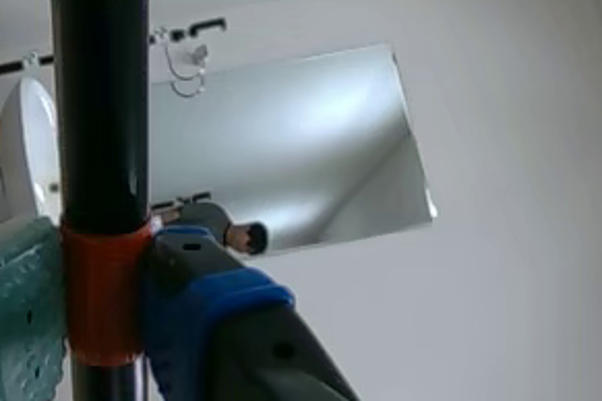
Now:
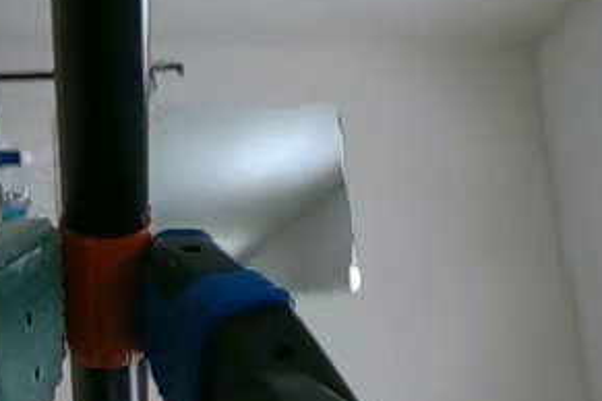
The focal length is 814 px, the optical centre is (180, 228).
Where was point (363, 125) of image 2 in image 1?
[418, 58]
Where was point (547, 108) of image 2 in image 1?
out of view
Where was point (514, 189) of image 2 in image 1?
[585, 100]
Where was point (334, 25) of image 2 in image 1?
out of view
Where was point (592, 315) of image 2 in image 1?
out of view
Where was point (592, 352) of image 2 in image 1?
out of view
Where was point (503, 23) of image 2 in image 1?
out of view
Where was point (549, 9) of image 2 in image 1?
out of view
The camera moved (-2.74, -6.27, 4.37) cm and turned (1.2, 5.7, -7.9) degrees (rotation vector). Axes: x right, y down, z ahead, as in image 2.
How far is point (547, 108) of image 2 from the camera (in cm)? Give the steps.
Match in image 1: out of view, so can't triangulate
Depth by eye: about 280.4 cm
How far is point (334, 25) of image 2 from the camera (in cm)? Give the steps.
Match in image 1: out of view, so can't triangulate
Depth by eye: about 262.6 cm
